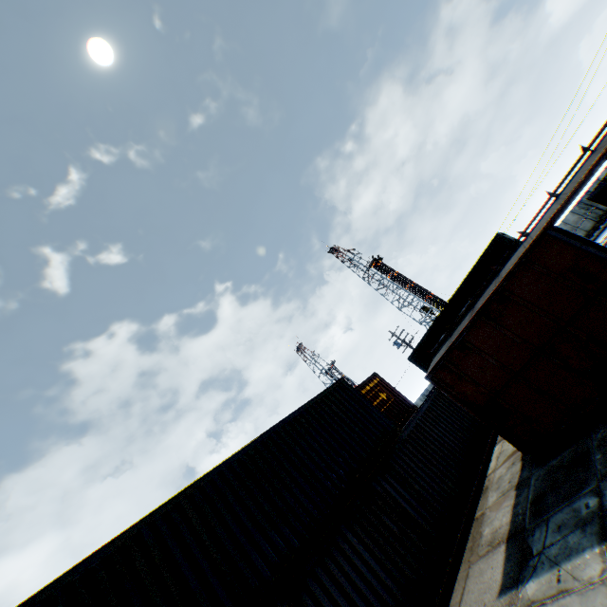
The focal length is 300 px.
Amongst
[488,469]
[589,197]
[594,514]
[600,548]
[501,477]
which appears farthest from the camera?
[589,197]

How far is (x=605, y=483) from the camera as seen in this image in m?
5.58

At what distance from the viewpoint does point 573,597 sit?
178 inches

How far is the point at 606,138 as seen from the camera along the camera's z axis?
6.57 meters

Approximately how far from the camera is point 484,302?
8.16 m

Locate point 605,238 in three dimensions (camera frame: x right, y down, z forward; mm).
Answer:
(24136, -5191, 24250)

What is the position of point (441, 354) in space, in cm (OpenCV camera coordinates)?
(426, 156, 936)

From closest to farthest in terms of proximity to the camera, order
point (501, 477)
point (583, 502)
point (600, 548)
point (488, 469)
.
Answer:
point (600, 548), point (583, 502), point (501, 477), point (488, 469)

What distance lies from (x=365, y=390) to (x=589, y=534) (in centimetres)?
1157

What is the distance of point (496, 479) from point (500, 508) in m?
1.87

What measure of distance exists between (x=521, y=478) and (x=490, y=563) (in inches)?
104

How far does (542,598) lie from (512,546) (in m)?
1.89

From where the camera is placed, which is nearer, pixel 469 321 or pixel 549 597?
pixel 549 597

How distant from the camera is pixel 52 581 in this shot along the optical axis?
541 cm

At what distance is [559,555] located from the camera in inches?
210

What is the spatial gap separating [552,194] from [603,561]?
7734 millimetres

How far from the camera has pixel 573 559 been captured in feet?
16.4

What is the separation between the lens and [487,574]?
6.79 metres

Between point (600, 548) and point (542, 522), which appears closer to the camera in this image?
point (600, 548)

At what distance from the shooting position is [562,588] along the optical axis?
479 cm

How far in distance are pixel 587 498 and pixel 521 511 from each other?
2.15 m

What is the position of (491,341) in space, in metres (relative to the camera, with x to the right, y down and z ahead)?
(5.12, 1.04, 8.25)
